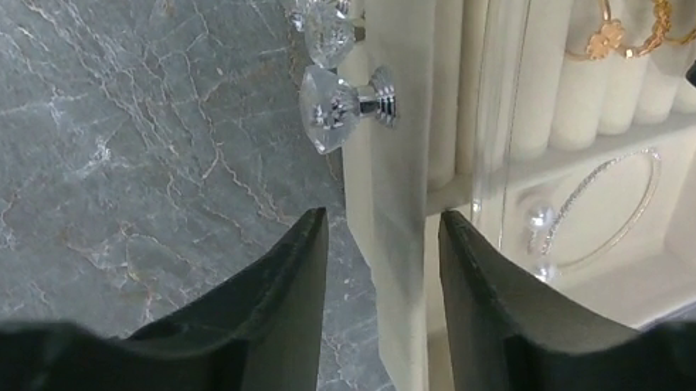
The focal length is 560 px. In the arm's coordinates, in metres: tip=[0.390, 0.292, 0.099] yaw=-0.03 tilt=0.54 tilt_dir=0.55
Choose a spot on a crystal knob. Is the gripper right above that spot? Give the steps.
Crystal knob: pixel (373, 99)
Going straight down, the gripper lands at: (287, 92)
Error right in the picture ≈ 0.004 m
Error up in the picture ≈ 0.028 m
Picture right, in the arm's axes = (cos(yaw), sin(yaw)) = (cos(-0.03), sin(-0.03)) = (1.000, -0.030)
Picture up, in the arm's axes = (-sin(yaw), cos(yaw)) = (0.030, 1.000)
Move = error right × picture right + error up × picture up = 0.004 × (1.000, -0.030) + 0.028 × (0.030, 1.000) = (0.005, 0.028) m
Target = tip + move = (0.390, 0.292) + (0.005, 0.028) = (0.395, 0.320) m
Distance to move = √(0.005² + 0.028²) = 0.028 m
Lined up (within 0.02 m)? 0.028 ≥ 0.02, so no
